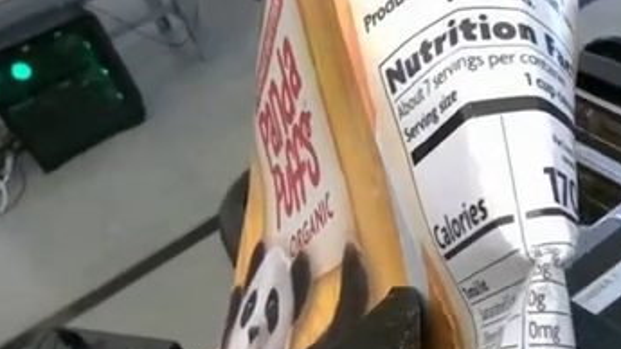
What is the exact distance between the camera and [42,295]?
5.900 ft

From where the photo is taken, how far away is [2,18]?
223.0 centimetres

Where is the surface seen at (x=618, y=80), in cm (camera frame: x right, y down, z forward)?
(15.8, -5.0, 28.1)

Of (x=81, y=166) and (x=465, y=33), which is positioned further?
(x=81, y=166)

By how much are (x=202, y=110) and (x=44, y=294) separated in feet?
2.844

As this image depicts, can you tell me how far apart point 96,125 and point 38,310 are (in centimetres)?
87.6

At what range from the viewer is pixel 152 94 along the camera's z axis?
8.330 feet

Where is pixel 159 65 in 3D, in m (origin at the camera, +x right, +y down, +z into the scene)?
(-0.634, -0.466, 2.721)

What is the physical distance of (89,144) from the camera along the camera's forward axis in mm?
2447

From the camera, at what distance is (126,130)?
239.2cm

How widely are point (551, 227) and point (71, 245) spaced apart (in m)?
2.026

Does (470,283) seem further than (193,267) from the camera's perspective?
No

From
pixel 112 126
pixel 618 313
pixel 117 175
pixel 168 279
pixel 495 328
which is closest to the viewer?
pixel 495 328

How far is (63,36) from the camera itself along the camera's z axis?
2306mm

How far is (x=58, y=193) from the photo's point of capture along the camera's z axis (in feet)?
7.183

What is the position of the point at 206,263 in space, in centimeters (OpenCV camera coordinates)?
(-28.7, 25.6, 172.5)

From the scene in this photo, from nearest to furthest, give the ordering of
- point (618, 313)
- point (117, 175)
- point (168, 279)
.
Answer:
point (618, 313), point (168, 279), point (117, 175)

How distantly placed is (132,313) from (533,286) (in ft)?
5.610

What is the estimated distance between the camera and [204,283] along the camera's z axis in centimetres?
167.2

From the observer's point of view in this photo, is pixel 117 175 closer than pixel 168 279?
No

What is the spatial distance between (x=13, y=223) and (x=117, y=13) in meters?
1.258

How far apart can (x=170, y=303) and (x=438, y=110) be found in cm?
164.9

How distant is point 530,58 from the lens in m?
0.083
